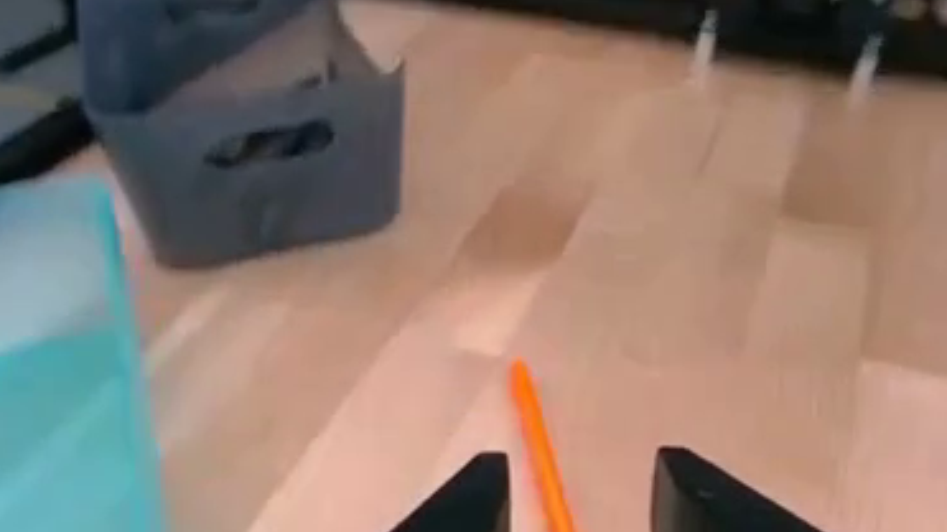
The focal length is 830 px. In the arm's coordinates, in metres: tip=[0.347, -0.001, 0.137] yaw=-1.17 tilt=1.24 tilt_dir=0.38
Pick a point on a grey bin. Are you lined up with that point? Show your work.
Grey bin: pixel (309, 128)
Going straight down, the gripper lands: below the picture
Offset right in the picture ≈ -0.088 m
Offset up in the picture ≈ 0.276 m
Picture right, in the arm's axes = (cos(yaw), sin(yaw)) = (cos(-1.17), sin(-1.17)) = (0.390, -0.921)
Picture up, in the arm's axes = (-sin(yaw), cos(yaw)) = (0.921, 0.390)
Move = offset right * picture right + offset up * picture up = -0.088 * (0.390, -0.921) + 0.276 * (0.921, 0.390) = (0.220, 0.189) m
New position = tip + move = (0.347, -0.001) + (0.220, 0.189) = (0.567, 0.188) m
Length of the move = sqrt(0.220^2 + 0.189^2) = 0.290 m
Lined up (within 0.02 m)? 0.290 >= 0.02, so no
